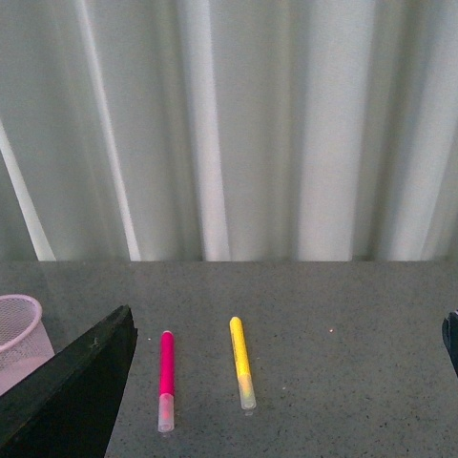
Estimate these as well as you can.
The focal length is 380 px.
How far must you still advance to be level with the pink pen at (168, 364)? Roughly is fine. Say it as you would aloud.
Answer:
Twenty-three centimetres.
how far should the hand go to the side and up or down to be in front of the pink pen at (168, 364)
Roughly is fine. Say it as you would aloud.
Answer:
Eleven centimetres to the left, twenty-eight centimetres down.
